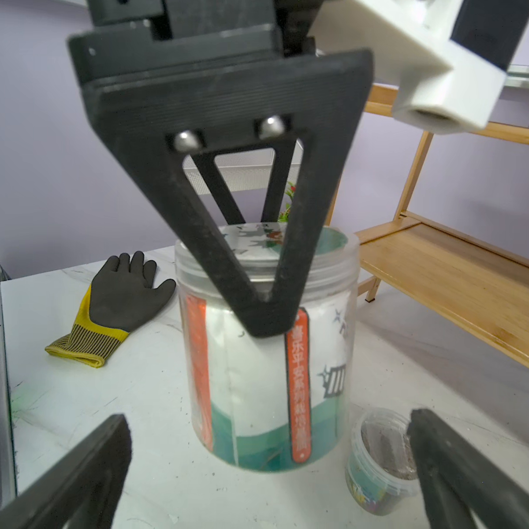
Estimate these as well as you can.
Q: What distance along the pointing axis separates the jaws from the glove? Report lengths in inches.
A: 12.4
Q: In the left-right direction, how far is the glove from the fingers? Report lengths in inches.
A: left by 9.0
